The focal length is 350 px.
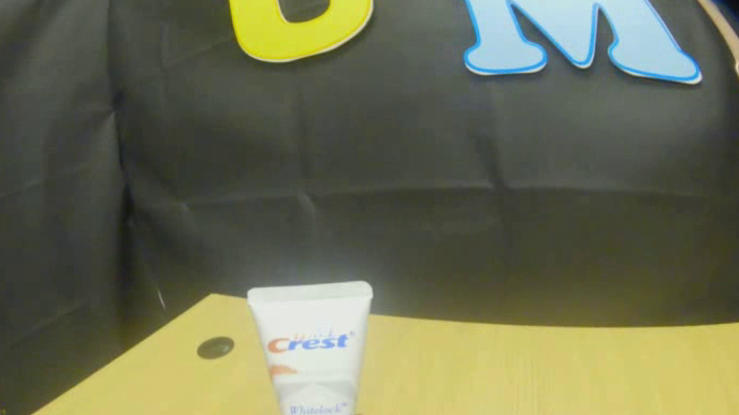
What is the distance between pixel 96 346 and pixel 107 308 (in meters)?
0.119

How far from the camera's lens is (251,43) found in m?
0.555

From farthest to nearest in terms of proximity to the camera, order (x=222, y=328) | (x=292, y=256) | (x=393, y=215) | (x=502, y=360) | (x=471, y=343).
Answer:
(x=292, y=256), (x=393, y=215), (x=222, y=328), (x=471, y=343), (x=502, y=360)

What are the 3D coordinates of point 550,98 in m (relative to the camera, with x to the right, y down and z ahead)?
(0.243, -0.174, 0.396)

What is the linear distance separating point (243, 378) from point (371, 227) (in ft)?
1.017

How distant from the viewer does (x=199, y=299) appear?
699 millimetres

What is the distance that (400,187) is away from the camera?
1.664 feet

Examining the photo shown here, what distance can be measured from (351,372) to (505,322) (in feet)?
1.452

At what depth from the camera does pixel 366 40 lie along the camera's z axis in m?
0.491

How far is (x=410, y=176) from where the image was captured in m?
0.500

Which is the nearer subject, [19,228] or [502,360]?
[502,360]

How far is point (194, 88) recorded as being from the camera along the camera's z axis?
2.026 feet

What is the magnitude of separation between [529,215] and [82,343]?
0.960 meters

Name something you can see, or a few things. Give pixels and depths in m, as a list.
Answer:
- light wooden desktop [573,406]: 0.236 m
- white plastic toothpaste tube [315,406]: 0.095 m

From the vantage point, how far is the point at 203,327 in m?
0.436

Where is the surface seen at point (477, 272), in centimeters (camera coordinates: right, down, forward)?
(15.8, 10.1, 47.6)

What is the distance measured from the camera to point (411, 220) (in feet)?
1.660

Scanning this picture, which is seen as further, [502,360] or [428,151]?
[428,151]
